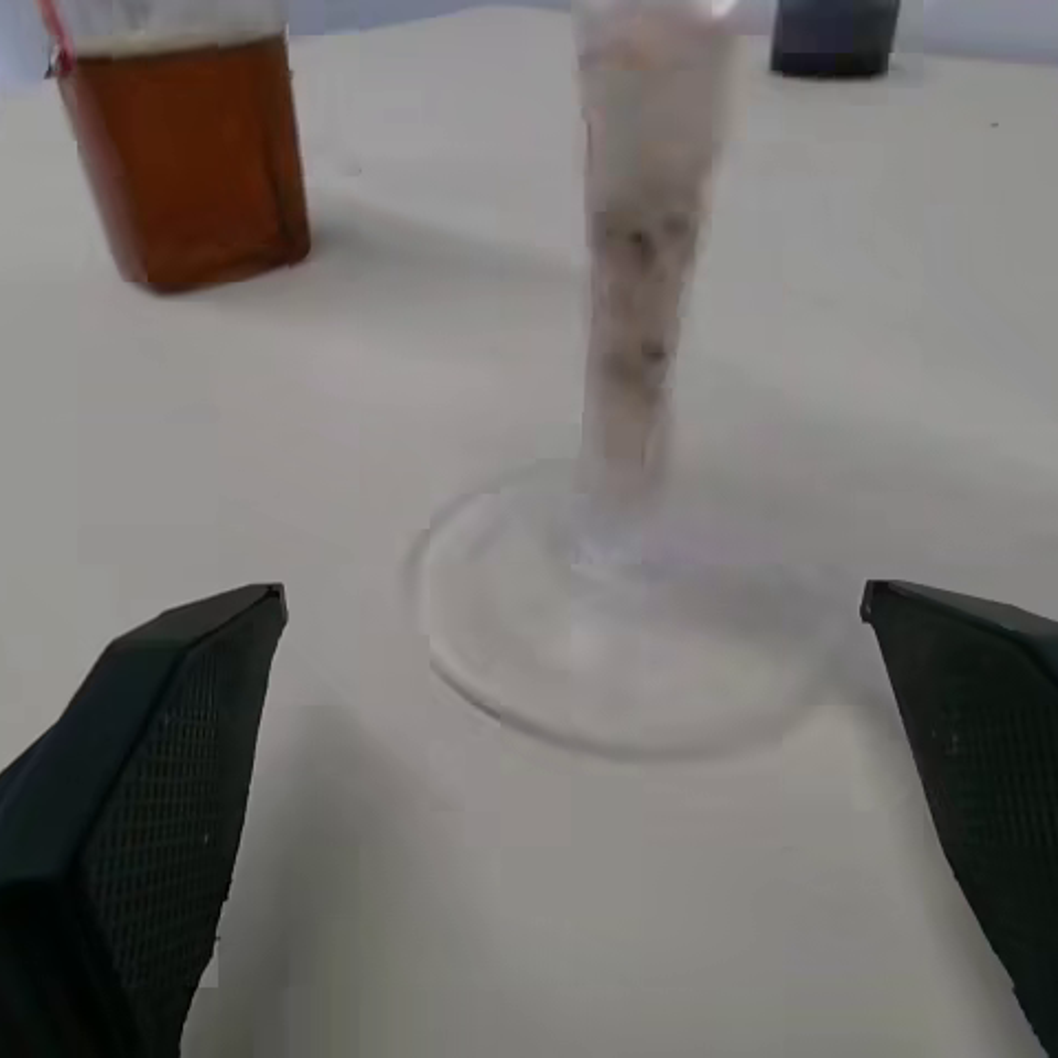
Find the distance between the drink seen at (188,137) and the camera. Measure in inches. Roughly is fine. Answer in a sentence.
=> The drink seen at (188,137) sits about 10 inches away.
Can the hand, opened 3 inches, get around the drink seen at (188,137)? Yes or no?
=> yes
